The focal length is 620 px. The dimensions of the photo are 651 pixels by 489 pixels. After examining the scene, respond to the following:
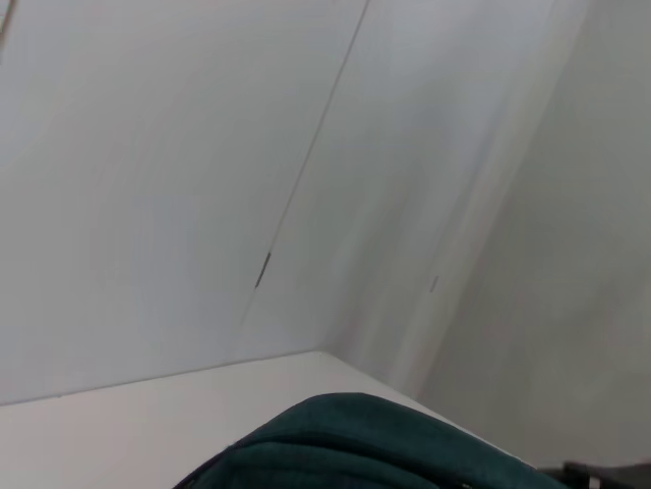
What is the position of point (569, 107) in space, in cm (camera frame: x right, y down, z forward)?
(63.3, -35.4, 158.2)

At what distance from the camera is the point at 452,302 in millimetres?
1579

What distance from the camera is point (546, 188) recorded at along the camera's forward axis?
1593 millimetres

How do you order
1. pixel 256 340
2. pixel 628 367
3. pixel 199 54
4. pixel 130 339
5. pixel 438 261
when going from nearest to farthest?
pixel 199 54 < pixel 130 339 < pixel 256 340 < pixel 438 261 < pixel 628 367

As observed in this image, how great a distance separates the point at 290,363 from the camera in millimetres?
824

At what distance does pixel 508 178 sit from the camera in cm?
154.0

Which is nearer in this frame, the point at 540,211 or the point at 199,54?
the point at 199,54

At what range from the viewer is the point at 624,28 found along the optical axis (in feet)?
5.047

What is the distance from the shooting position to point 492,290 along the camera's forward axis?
1.635m

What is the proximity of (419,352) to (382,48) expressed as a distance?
36.34 inches

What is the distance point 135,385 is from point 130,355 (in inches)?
1.42

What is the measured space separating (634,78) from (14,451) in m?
1.570

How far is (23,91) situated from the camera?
37.3 centimetres

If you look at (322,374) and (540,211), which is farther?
(540,211)

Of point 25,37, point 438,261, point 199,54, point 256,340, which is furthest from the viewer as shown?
point 438,261

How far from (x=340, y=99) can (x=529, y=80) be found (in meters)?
0.796

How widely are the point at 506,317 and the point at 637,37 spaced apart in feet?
2.490

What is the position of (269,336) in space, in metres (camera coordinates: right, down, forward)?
(-0.062, 0.111, 0.772)

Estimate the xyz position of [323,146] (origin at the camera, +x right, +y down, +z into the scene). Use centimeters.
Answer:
(0.6, -11.4, 69.8)

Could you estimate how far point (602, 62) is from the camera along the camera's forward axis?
61.23 inches

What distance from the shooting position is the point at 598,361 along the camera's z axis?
1.527 m

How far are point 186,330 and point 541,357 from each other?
1.205 m

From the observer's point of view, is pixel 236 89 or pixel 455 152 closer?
pixel 236 89
